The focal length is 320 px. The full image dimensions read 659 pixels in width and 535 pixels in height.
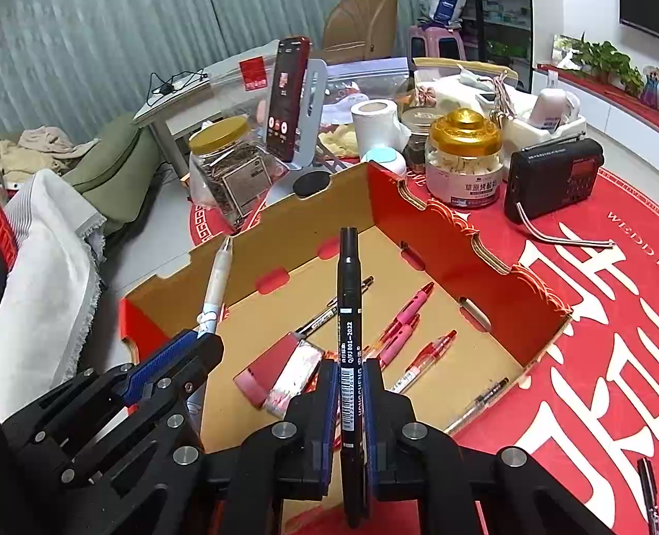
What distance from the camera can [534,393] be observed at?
0.206 m

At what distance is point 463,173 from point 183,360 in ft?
1.096

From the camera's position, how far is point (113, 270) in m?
1.257

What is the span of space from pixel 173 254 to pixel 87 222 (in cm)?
40.5

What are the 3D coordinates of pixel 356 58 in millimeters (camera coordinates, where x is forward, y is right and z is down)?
(1363, 118, -1066)

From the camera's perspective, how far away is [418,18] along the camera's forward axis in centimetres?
174.3

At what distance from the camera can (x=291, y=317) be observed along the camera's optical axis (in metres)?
0.313

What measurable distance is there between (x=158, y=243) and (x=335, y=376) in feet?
4.682

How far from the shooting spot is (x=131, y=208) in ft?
4.249

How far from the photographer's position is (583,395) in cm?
18.8

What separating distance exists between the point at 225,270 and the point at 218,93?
494 millimetres

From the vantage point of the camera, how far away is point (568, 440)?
17.0 cm

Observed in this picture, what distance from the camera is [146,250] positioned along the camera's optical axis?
1.283 m

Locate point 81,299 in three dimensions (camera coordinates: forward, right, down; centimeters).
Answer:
(79.3, -79.7, 8.5)

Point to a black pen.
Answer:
[649, 517]

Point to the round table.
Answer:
(658, 294)

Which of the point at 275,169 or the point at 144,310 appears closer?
the point at 144,310

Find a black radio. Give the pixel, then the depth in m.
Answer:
(552, 175), 0.288 m

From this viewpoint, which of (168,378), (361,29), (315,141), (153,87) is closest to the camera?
(168,378)

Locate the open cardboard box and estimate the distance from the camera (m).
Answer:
(451, 238), 0.245 m

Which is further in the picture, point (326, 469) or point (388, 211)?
point (388, 211)
